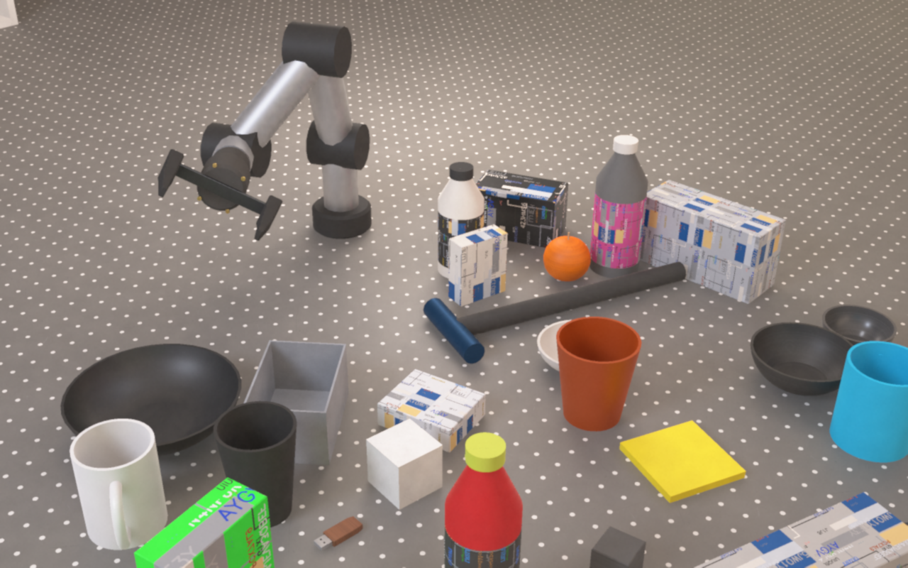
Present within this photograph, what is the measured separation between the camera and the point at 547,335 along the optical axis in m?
1.23

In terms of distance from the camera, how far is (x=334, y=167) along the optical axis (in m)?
1.43

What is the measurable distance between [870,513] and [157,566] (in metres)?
0.55

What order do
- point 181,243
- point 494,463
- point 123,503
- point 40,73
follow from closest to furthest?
point 494,463, point 123,503, point 181,243, point 40,73

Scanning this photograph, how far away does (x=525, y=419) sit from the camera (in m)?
1.12

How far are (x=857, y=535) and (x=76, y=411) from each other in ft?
2.45

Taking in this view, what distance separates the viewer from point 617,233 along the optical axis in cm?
134.8

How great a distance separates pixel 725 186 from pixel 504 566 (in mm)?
965

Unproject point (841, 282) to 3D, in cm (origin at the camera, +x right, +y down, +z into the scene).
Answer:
(50.1, -0.2, 137.7)

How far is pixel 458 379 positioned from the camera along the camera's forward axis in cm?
118.4

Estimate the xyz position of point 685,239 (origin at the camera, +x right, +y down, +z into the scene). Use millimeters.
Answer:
(295, -56, 1356)

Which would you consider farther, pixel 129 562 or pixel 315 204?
pixel 315 204

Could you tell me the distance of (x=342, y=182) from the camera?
4.722 feet

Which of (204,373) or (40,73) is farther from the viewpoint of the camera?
(40,73)

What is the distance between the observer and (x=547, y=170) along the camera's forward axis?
167.1 centimetres

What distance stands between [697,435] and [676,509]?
10.8 centimetres

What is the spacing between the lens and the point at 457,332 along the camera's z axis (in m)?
1.22
